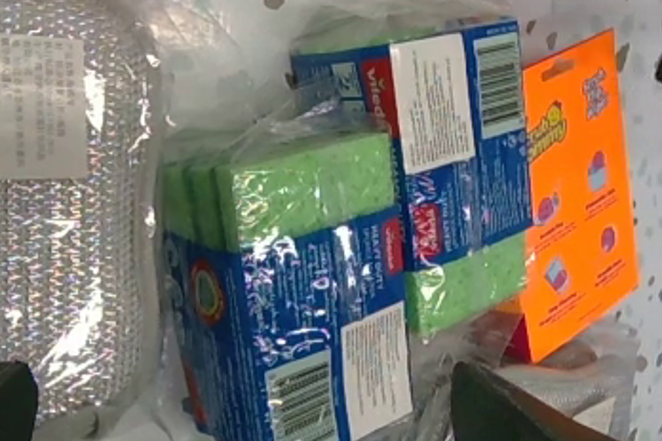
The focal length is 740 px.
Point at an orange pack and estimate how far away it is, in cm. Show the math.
Position in the image: (583, 268)
Edges: (570, 339), (590, 40)
Apparent size = √((590 - 570)² + (339 - 40)²) = 300 px
Real size ≈ 15.8 cm
Depth = focal length · real size / apparent size = 740 · 15.8 / 300 = 39.0 cm
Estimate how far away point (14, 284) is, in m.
0.212
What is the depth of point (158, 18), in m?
0.284
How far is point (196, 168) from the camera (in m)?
0.258
